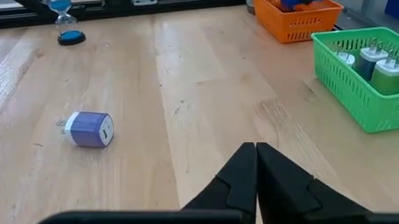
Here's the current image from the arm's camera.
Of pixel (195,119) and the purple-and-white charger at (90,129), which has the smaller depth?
The nearer one is the purple-and-white charger at (90,129).

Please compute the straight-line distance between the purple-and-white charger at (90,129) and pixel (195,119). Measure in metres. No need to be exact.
It's about 0.11 m.

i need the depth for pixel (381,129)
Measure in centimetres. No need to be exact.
28 cm or so.

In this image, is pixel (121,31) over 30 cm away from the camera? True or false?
true

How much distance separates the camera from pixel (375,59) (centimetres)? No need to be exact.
Its depth is about 33 cm.

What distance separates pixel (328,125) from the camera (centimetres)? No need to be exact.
Maybe 30 cm.

